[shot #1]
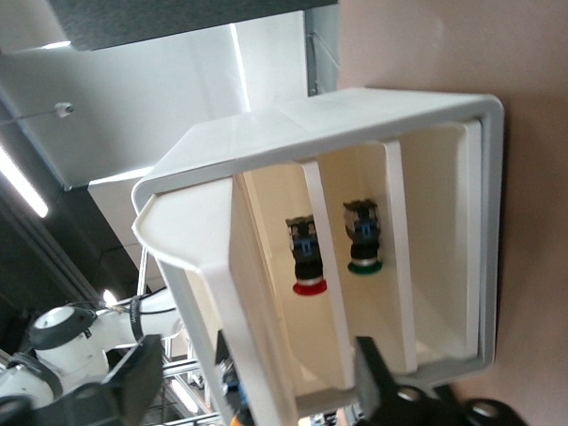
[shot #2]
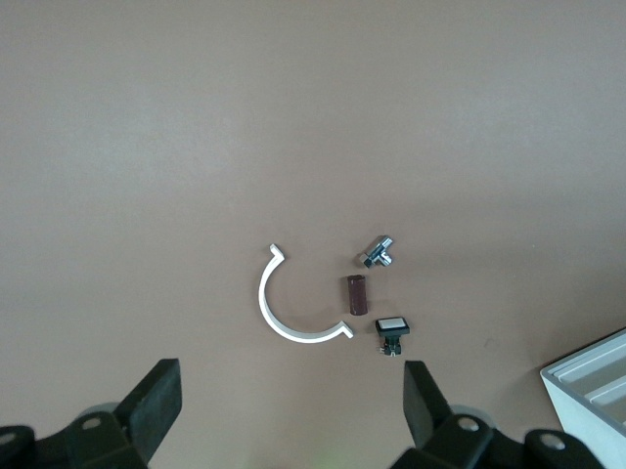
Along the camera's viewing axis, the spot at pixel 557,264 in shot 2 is 64.2 centimeters out.
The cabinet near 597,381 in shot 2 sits 64.8 centimeters from the camera.
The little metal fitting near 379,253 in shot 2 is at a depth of 60.5 centimeters.
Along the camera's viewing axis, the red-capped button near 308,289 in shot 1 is 37.4 centimeters out.
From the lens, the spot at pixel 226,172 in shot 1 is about 26.9 centimeters away.
